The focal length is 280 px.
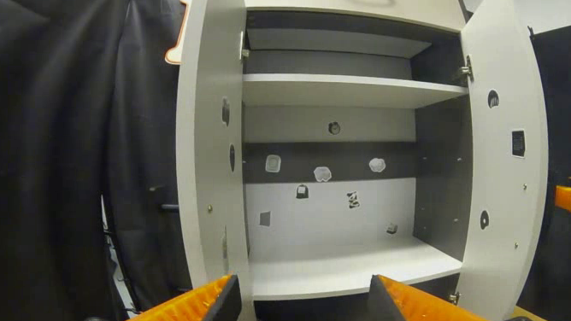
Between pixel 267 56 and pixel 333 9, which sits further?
pixel 267 56

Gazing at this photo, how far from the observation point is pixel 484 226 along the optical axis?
0.409 metres

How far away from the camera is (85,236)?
52.5cm

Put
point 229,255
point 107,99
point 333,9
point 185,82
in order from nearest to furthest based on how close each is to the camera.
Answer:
point 185,82 < point 229,255 < point 333,9 < point 107,99

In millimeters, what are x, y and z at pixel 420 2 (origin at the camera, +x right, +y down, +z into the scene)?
(298, -412, 465)

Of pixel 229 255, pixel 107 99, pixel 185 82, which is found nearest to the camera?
pixel 185 82

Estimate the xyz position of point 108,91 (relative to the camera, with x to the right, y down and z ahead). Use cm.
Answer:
(-51.1, -22.0, 64.1)

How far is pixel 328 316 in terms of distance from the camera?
60.0cm

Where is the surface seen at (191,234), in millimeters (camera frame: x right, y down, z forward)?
(-70, 61, 186)

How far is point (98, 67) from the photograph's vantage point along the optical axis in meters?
0.590

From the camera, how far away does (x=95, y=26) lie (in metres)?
0.538

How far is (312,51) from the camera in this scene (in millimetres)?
706

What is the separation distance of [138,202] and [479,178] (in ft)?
2.829

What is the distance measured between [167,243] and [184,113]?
2.369ft

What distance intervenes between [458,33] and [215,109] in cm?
57.4

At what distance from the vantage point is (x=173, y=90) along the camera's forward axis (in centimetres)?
74.2

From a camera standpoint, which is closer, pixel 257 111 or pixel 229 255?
pixel 229 255

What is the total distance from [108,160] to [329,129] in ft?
2.084

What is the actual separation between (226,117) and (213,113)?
0.065 meters

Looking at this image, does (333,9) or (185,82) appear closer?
(185,82)

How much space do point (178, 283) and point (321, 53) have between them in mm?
915

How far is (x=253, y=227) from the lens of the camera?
2.277 feet

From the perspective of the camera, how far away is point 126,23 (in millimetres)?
690
